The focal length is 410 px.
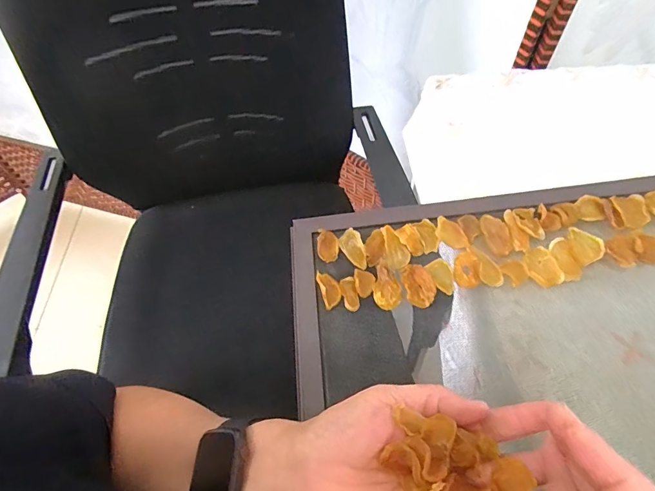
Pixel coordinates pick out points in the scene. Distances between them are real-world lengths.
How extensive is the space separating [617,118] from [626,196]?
0.639 ft

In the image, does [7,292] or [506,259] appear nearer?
[506,259]

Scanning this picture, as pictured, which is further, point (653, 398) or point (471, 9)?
point (471, 9)

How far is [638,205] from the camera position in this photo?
1.168 ft

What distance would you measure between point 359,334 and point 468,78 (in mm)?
364

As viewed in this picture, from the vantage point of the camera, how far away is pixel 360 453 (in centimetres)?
22.0

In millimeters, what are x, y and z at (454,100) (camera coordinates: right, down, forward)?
(159, -181, 508)

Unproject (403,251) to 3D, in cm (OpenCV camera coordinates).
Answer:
(6.7, 0.5, 35.5)

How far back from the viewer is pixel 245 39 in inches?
25.38

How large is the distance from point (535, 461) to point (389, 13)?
0.74 m

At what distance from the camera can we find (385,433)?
225 mm

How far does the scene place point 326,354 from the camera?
329 millimetres

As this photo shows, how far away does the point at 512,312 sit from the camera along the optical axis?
0.34 meters

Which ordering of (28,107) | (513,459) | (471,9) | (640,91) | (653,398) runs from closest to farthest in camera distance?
1. (513,459)
2. (653,398)
3. (640,91)
4. (471,9)
5. (28,107)

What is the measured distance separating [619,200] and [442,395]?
0.27 m

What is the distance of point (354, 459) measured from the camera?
21.8cm

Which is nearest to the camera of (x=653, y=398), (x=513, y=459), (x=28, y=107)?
(x=513, y=459)

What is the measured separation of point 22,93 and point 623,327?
122.5 cm

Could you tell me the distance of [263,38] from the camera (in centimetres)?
64.3

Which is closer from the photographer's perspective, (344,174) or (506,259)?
(506,259)

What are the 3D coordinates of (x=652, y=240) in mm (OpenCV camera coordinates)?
(274, -4, 342)

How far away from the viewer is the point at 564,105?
502mm

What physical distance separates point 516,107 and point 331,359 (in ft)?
1.28
